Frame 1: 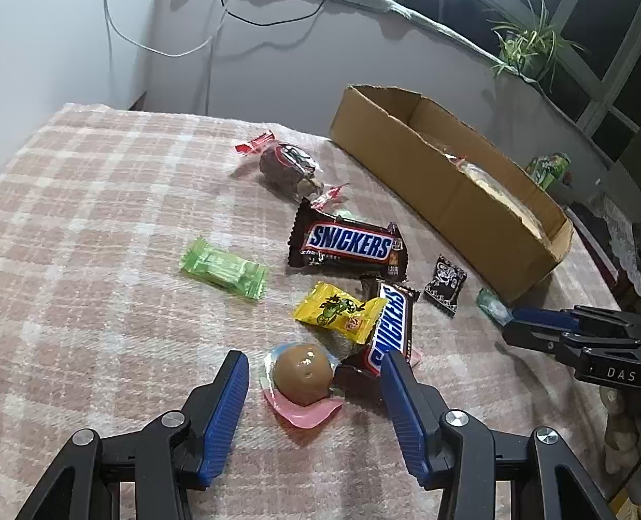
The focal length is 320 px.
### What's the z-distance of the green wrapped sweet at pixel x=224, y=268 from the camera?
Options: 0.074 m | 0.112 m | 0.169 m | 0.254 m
0.169 m

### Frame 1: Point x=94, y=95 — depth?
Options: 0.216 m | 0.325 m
0.325 m

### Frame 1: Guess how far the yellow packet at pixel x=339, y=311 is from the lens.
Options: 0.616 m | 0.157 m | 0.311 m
0.157 m

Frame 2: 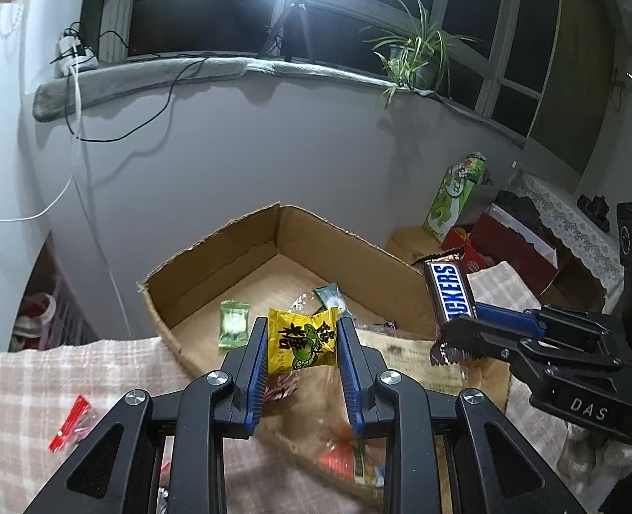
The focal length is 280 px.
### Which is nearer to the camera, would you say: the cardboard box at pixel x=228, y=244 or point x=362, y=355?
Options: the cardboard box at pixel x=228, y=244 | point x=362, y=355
point x=362, y=355

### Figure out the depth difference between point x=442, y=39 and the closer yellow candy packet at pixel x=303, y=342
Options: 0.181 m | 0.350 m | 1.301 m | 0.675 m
0.350 m

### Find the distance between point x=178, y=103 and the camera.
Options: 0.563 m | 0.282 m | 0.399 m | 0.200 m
0.399 m

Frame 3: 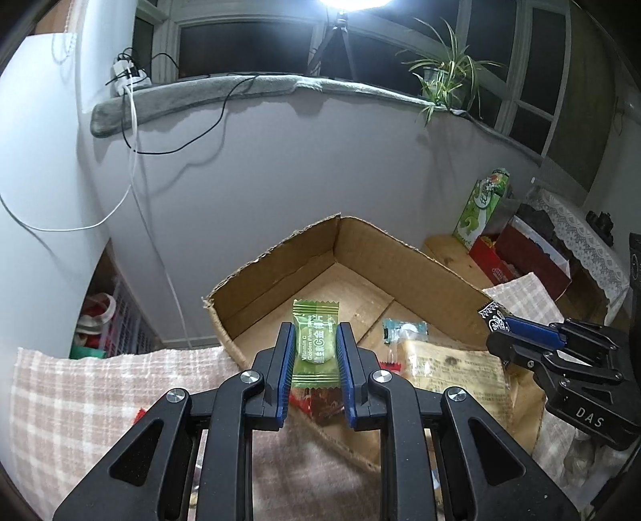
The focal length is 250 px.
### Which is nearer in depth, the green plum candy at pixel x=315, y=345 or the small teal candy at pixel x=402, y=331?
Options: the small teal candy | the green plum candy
the green plum candy

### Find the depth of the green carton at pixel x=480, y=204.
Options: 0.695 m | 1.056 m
0.695 m

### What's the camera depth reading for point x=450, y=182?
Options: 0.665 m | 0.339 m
0.665 m

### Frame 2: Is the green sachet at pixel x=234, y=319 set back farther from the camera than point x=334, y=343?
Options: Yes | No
Yes

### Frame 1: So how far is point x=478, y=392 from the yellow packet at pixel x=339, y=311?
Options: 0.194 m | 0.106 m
0.106 m

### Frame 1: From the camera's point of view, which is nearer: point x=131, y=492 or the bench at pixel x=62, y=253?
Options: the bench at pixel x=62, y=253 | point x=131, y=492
point x=131, y=492

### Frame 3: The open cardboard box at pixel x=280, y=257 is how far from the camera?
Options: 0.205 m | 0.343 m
0.205 m

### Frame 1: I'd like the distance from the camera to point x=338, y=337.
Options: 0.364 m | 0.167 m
0.167 m

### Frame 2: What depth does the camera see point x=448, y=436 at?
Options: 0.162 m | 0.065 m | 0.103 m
0.065 m

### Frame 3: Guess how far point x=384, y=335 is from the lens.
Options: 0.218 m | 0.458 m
0.218 m

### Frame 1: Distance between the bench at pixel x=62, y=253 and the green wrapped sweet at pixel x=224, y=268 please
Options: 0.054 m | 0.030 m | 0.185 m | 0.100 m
0.100 m

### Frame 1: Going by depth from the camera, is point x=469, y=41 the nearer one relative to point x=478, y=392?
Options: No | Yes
No

